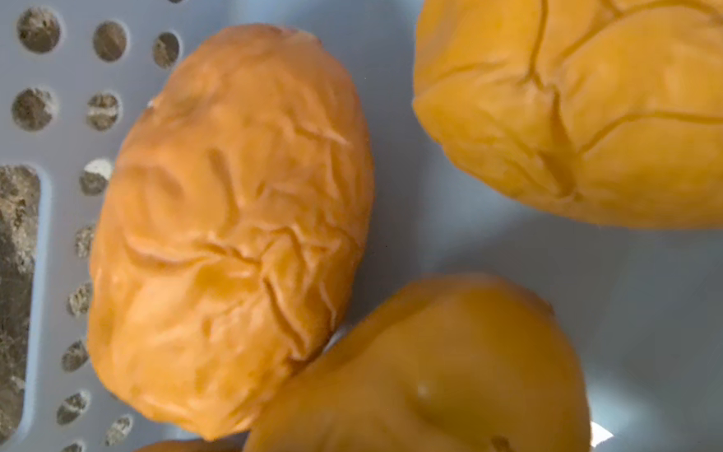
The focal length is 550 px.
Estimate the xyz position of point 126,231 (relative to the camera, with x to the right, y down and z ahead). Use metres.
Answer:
(-0.045, 0.001, 0.111)

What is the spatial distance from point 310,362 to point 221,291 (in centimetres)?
2.5

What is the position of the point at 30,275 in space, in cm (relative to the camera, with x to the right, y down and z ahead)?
(-12.1, 1.7, 21.9)

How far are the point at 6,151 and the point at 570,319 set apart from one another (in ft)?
0.409

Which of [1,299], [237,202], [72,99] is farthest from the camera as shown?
[1,299]

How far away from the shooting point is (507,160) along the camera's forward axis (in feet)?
0.269

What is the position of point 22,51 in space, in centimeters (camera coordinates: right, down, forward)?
(-6.5, -3.2, 11.4)

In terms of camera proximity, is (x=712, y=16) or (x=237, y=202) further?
(x=237, y=202)

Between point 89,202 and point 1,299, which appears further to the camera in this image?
point 1,299

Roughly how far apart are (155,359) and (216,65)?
5.6 cm

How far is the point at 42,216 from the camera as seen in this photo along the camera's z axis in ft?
0.428

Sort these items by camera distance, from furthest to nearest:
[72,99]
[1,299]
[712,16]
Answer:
[1,299] → [72,99] → [712,16]

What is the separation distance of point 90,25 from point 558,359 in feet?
0.374

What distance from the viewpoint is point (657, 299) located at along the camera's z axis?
0.116 meters

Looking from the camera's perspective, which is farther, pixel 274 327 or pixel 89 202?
pixel 89 202

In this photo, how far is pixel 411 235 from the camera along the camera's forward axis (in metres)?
0.141

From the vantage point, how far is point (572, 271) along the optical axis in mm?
124

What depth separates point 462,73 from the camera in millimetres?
81

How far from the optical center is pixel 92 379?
156 mm

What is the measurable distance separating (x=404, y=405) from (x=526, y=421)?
0.019 meters

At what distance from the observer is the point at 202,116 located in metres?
0.108

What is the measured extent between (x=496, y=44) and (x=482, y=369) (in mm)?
47

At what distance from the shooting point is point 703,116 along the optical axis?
0.213 feet
